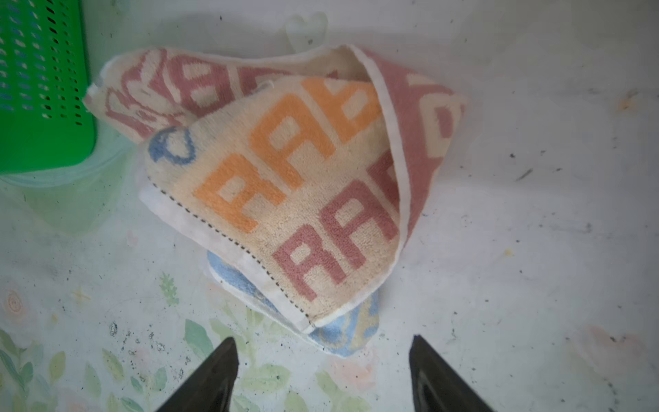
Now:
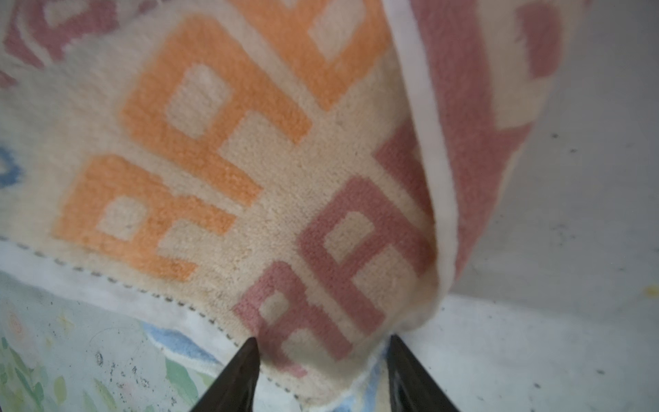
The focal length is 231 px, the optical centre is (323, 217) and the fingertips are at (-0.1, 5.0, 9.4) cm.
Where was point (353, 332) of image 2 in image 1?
[347, 267]
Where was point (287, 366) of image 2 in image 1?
[304, 291]
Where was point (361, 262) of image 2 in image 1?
[355, 227]
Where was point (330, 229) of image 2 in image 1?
[339, 207]
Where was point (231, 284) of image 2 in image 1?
[274, 238]
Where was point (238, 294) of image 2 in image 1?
[278, 245]
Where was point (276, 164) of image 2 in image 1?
[314, 168]
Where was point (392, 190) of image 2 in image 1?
[375, 189]
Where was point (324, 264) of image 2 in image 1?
[334, 227]
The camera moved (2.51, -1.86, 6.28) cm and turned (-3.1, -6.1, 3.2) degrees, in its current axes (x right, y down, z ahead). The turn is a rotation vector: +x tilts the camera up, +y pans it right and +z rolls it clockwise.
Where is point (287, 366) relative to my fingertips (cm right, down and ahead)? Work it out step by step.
Match in image 1: (304, 291)
Lens distortion: small
Corrected for the turn = (304, 291) rotated by (3.1, 6.1, -3.2) degrees = (332, 278)
Shift in y = 278 − 366 = -88 px
Pixels from centre = 278 − 217 = 61 px
Depth = (focal length × move down − pixels from centre × move ahead) / shift = (231 × (-1.86) − 61 × 6.28) / (-88) = (-429.66 − 383.08) / (-88) = -812.74 / (-88) = 9.2 cm
Right of the camera ≈ -1.4 cm
Down from the camera ≈ 5.5 cm
From the fingertips = (right, down, depth) − fingertips = (-1.4, 5.5, 9.2) − (-0.1, 5.0, 9.4) = (-1.3, 0.5, -0.2) cm
Would closing now pinch that exact spot? yes
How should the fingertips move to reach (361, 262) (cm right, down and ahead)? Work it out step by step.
Match in image 1: (355, 227)
Lens distortion: small
Corrected for the turn = (355, 227) rotated by (3.1, 6.1, -3.2) degrees = (381, 212)
Shift in y = 212 − 262 = -50 px
Pixels from centre = 212 − 217 = -5 px
Depth = (focal length × move down − pixels from centre × move ahead) / shift = (231 × (-1.86) − (-5) × 6.28) / (-50) = (-429.66 − (-31.4)) / (-50) = -398.26 / (-50) = 8.0 cm
Right of the camera = (x − centre x) × depth / focal length = (361 − 323) × 8.0 / 231 = 1.3 cm
Down from the camera = (y − centre y) × depth / focal length = (262 − 217) × 8.0 / 231 = 1.6 cm
From the fingertips = (right, down, depth) − fingertips = (1.3, 1.6, 8.0) − (-0.1, 5.0, 9.4) = (1.4, -3.4, -1.4) cm
Would closing now pinch that exact spot? no
